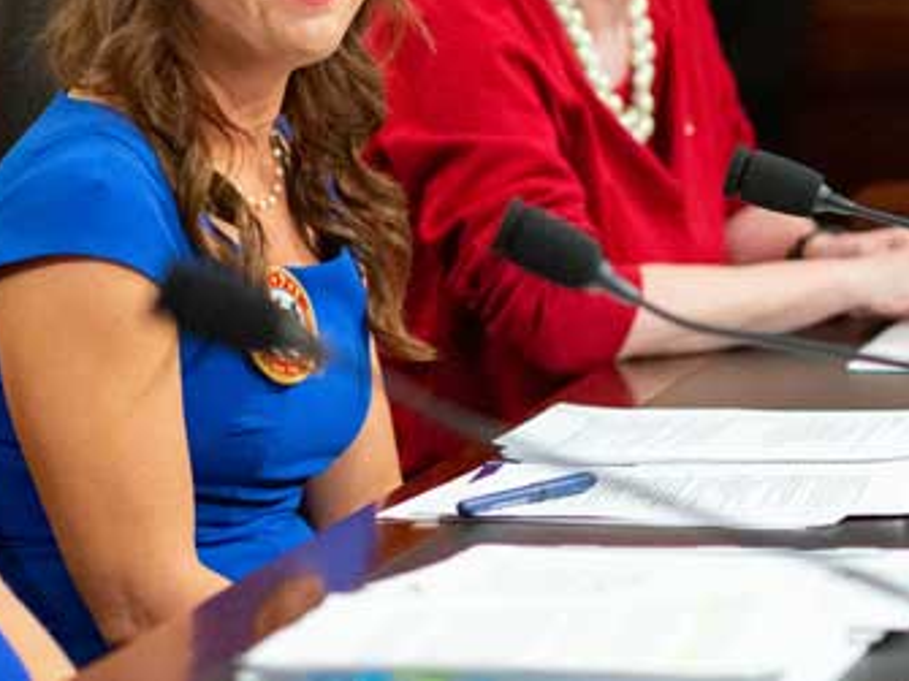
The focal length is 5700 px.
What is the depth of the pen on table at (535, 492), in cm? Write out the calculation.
Endpoints: (455, 512), (597, 477)
Real size ~ 10.3 cm
Apparent size = sqrt((597 - 455)**2 + (512 - 477)**2) = 146 px
Depth = focal length * real size / apparent size = 5700 * 10.3 / 146 = 402.1 cm
